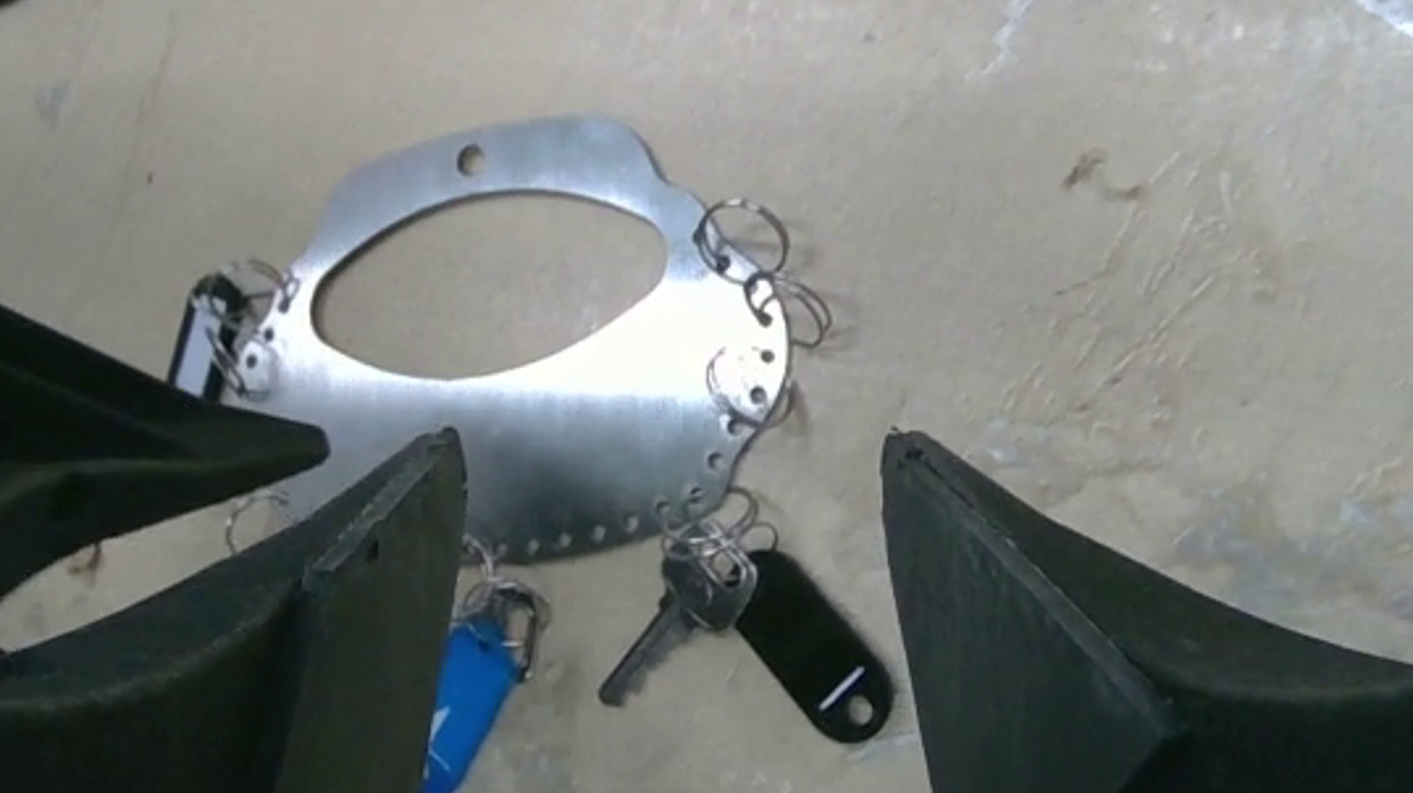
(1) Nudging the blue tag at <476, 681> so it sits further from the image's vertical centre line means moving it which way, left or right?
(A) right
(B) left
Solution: (B)
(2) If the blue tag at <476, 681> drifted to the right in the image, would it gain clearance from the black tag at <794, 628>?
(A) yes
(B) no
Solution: (B)
